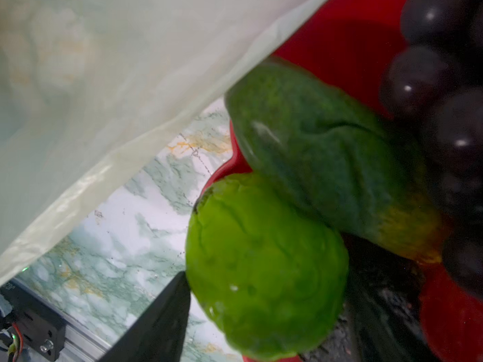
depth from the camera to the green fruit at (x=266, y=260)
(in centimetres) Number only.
7.4
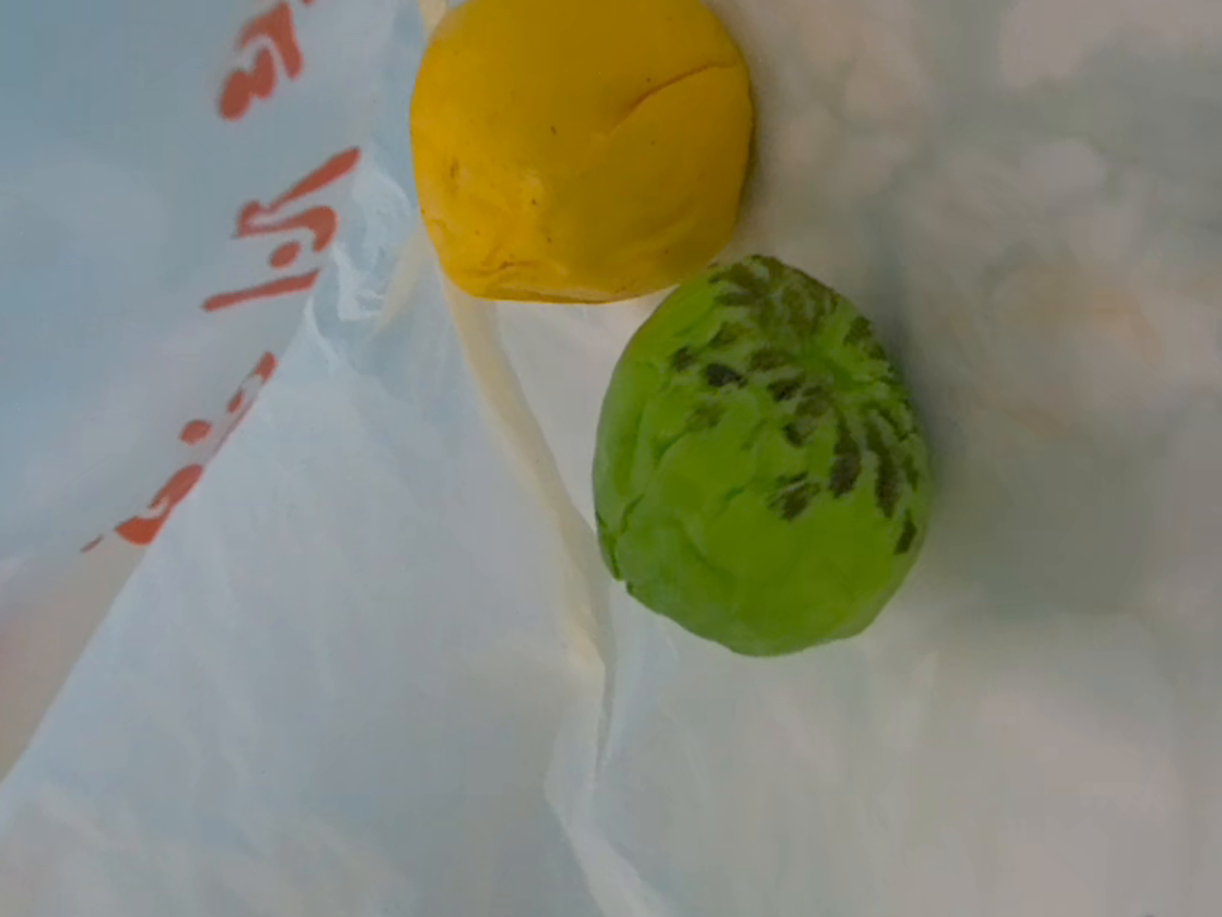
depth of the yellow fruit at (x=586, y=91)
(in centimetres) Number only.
21.3
